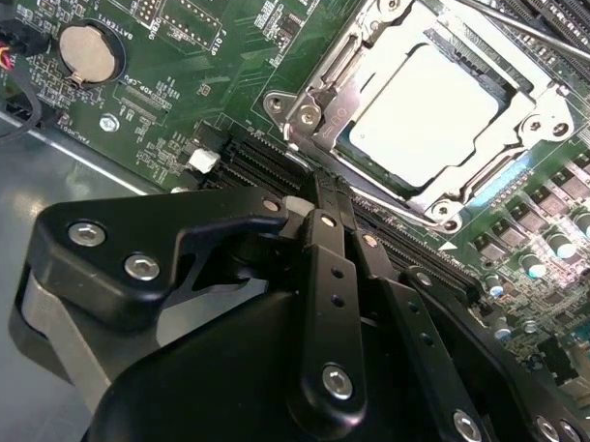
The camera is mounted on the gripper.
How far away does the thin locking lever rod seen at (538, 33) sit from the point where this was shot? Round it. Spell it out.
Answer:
Twelve centimetres.
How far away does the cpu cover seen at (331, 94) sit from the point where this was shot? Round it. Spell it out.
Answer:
Fourteen centimetres.
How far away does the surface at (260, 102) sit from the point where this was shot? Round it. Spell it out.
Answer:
Fifteen centimetres.
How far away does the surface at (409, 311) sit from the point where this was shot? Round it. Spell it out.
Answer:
Nine centimetres.
